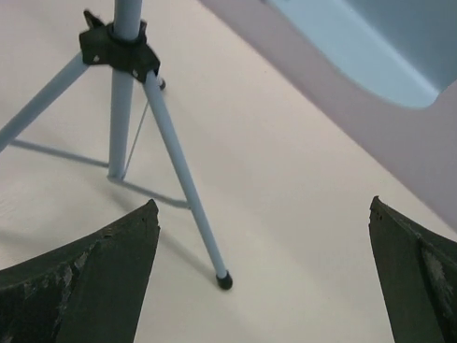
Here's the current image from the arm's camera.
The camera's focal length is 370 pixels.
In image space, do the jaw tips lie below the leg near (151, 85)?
yes

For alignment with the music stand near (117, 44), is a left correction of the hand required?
yes

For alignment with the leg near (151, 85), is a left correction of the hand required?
yes

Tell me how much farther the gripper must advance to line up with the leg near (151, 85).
roughly 6.6 inches

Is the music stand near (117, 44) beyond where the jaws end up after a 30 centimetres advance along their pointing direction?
no

